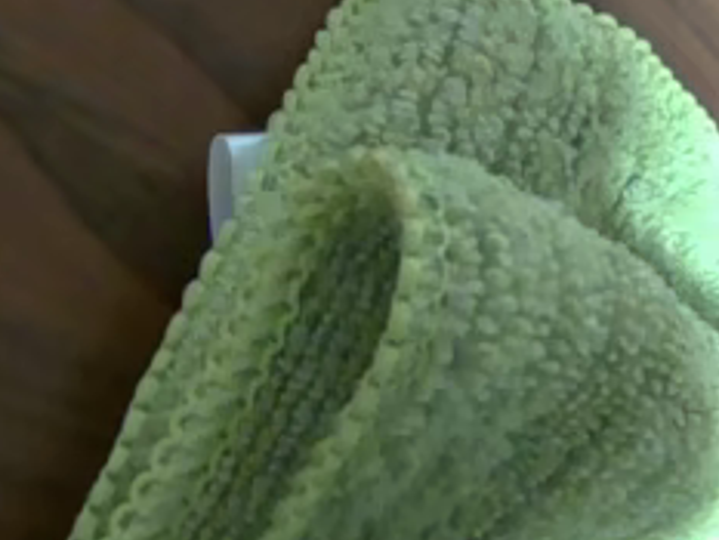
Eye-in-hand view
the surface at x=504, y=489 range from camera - 93 millimeters
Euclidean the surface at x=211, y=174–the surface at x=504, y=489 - 40 millimeters
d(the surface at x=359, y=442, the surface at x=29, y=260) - 31 millimeters
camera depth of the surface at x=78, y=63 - 84 millimeters
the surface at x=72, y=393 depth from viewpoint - 84 millimeters
